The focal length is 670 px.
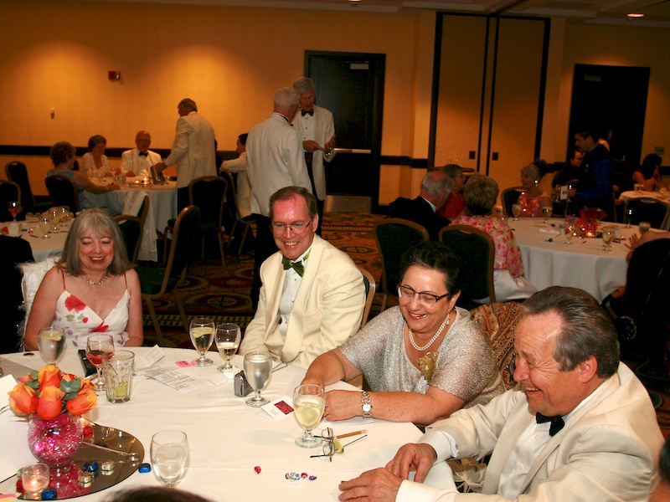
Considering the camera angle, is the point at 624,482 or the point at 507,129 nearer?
the point at 624,482

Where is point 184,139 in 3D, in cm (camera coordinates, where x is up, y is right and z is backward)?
(131, -176, -785)

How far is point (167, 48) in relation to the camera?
1056 centimetres

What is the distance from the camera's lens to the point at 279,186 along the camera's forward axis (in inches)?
232

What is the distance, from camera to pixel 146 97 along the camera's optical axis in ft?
35.0

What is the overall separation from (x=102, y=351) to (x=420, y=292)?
3.37 ft

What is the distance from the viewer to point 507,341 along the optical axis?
2344 millimetres

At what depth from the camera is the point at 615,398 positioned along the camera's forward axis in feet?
5.28

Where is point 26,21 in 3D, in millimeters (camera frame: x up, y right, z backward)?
(3542, -4754, -10381)

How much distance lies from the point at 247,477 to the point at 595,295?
12.0 feet

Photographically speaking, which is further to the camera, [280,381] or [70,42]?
[70,42]

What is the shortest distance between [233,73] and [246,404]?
369 inches

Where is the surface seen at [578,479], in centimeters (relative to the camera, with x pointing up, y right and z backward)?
(-52, 56, -152)

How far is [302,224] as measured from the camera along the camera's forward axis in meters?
2.87

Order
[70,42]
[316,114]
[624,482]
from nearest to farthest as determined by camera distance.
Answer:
1. [624,482]
2. [316,114]
3. [70,42]

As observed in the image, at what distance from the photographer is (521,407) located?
1.93 meters

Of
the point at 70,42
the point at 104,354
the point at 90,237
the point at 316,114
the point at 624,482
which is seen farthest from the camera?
the point at 70,42

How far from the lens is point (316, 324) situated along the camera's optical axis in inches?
112

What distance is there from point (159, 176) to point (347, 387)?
6.38 m

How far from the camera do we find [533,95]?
1048 centimetres

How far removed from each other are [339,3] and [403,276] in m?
8.93

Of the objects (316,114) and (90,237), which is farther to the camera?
(316,114)

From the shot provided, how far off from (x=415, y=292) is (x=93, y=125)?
966cm
